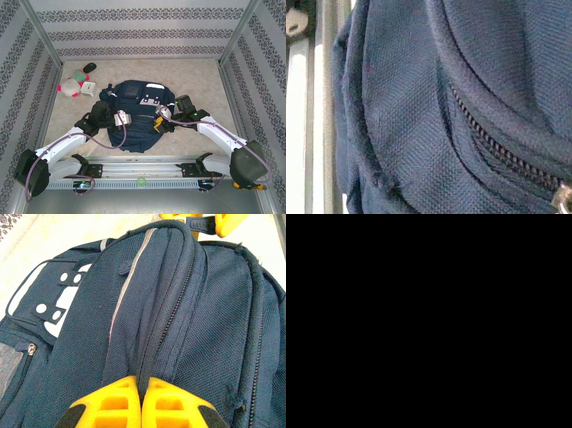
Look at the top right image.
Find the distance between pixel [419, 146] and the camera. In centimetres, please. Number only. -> 11.2
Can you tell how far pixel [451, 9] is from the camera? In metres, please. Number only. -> 0.096
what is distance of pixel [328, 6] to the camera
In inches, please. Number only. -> 15.9
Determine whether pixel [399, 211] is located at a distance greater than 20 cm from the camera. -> no
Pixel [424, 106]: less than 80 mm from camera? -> no
